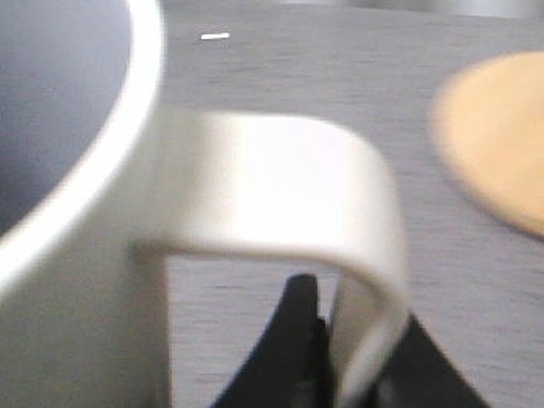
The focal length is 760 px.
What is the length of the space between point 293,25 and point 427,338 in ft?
1.178

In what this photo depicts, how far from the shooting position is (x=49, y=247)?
53 millimetres

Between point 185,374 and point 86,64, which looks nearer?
point 86,64

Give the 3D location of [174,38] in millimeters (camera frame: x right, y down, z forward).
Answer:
(-56, -95, 437)

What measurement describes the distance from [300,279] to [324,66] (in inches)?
11.32

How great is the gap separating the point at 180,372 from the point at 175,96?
0.174 metres

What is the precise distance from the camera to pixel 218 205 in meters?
0.067

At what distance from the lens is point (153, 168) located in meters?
0.068

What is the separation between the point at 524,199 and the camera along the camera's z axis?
0.276 metres

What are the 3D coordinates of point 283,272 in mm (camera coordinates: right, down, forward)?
(4, 24, 279)

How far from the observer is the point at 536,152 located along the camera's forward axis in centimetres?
29.1

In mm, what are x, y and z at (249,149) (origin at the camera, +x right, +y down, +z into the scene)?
(-2, -5, 72)

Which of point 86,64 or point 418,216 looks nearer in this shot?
point 86,64

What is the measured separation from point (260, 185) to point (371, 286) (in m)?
0.014

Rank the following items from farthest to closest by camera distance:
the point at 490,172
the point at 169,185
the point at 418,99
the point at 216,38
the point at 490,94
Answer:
the point at 216,38, the point at 418,99, the point at 490,94, the point at 490,172, the point at 169,185

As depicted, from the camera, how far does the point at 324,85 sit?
1.236 feet

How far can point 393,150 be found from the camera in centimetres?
32.6

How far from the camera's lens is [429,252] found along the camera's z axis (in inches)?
10.95

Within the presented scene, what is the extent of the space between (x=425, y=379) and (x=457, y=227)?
209 mm

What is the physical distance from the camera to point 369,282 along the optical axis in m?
0.068

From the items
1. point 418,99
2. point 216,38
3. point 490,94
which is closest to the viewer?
point 490,94

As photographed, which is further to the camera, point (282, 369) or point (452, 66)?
point (452, 66)

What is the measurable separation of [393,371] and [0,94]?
6.2 centimetres
